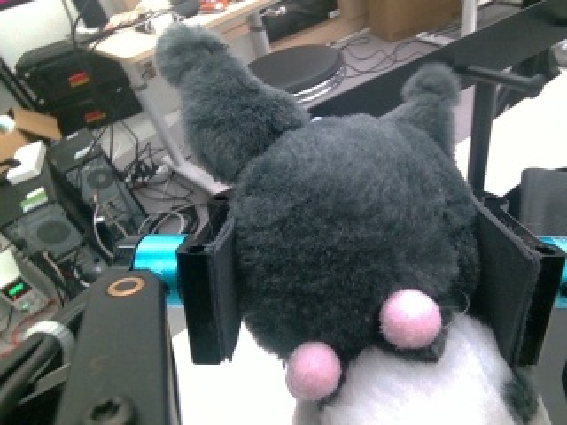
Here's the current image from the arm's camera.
Query: Would you say the grey plush toy at (342, 220) sits under 4 cm away from the camera?
A: No
B: Yes
Result: A
Query: Please report the distance between the lens and the surface at (7, 347).
A: 68 cm
B: 134 cm
C: 96 cm
Result: B
Query: Give me the range from the camera to the surface at (183, 388).
A: 30 cm
B: 17 cm
Result: A
Query: Verify: the surface at (119, 66) has smaller depth from the camera than the surface at (149, 112).
A: Yes
B: No
Result: B
Query: what depth is the surface at (458, 388) at
A: 4 cm
B: 7 cm
Result: B
Query: how far apart the surface at (149, 112) and the grey plush toy at (342, 220)
A: 163 cm
B: 238 cm
Result: A
Query: nearer the camera? the surface at (349, 38) or the surface at (458, 289)
A: the surface at (458, 289)
B: the surface at (349, 38)
Result: A
